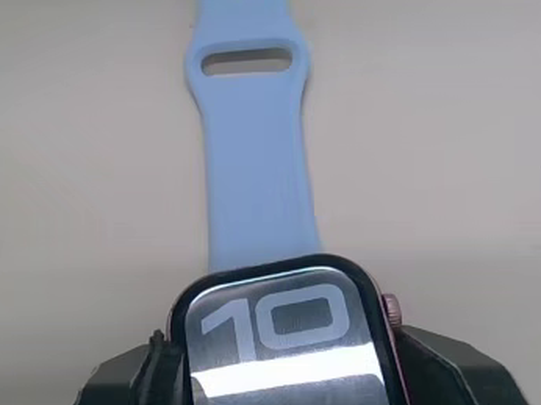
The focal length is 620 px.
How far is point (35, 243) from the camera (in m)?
0.115
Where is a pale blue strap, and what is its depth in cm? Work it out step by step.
Location: (261, 211)
Endpoints: (202, 115), (300, 103)
Size in pixels = sqrt((300 - 202)**2 + (115 - 103)**2) = 99 px
Real size ~ 2.0 cm
Depth = focal length * real size / size in pixels = 620 * 2.0 / 99 = 12.5 cm
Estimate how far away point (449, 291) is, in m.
0.109
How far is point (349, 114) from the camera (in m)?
0.126
